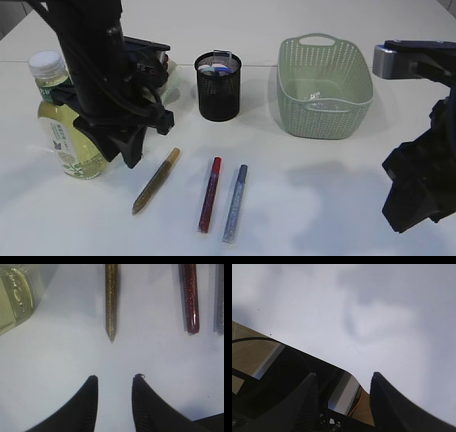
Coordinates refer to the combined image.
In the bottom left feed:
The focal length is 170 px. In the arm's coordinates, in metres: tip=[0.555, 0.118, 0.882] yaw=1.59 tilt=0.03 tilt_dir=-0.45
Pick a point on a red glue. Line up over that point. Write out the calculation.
Red glue: at (191, 298)
Going straight down, the gripper lands at: (115, 334)
Gap right in the image: about 0.086 m
Gap up in the image: about 0.046 m
Image right, in the arm's axes = (cos(yaw), sin(yaw)) = (cos(1.59), sin(1.59)) = (-0.019, 1.000)
Image up, in the arm's axes = (-sin(yaw), cos(yaw)) = (-1.000, -0.019)
Move = gap right * image right + gap up * image up = 0.086 * (-0.019, 1.000) + 0.046 * (-1.000, -0.019) = (-0.048, 0.085) m
Target = tip + move = (0.555, 0.118) + (-0.048, 0.085) = (0.507, 0.203) m
Length of the move = sqrt((-0.048)^2 + 0.085^2) = 0.098 m
Lined up before the move (within 0.02 m)? 0.098 >= 0.02, so no
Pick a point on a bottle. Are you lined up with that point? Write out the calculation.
Bottle: at (14, 298)
Going straight down, the gripper lands at: (115, 334)
Gap right in the image: about -0.101 m
Gap up in the image: about 0.048 m
Image right, in the arm's axes = (cos(yaw), sin(yaw)) = (cos(1.59), sin(1.59)) = (-0.019, 1.000)
Image up, in the arm's axes = (-sin(yaw), cos(yaw)) = (-1.000, -0.019)
Move = gap right * image right + gap up * image up = -0.101 * (-0.019, 1.000) + 0.048 * (-1.000, -0.019) = (-0.046, -0.102) m
Target = tip + move = (0.555, 0.118) + (-0.046, -0.102) = (0.509, 0.016) m
Length of the move = sqrt((-0.046)^2 + (-0.102)^2) = 0.112 m
Lined up (within 0.02 m)? 0.112 >= 0.02, so no
